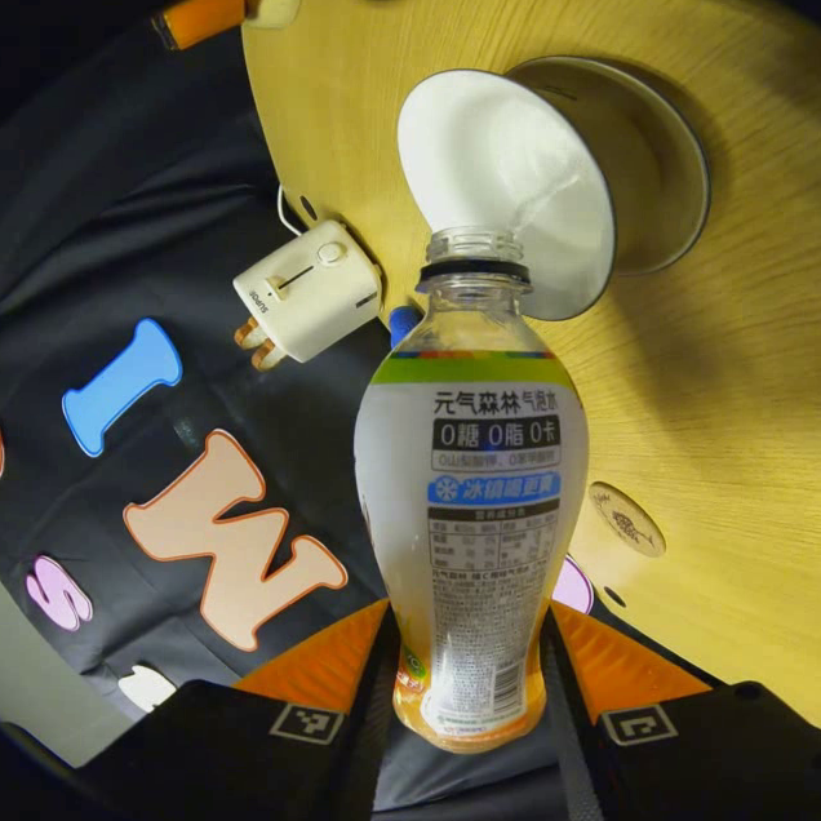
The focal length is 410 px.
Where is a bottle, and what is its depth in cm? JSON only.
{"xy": [470, 433], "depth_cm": 8.2}
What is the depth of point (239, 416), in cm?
66.3
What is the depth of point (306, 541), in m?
0.661
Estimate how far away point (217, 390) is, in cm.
65.9
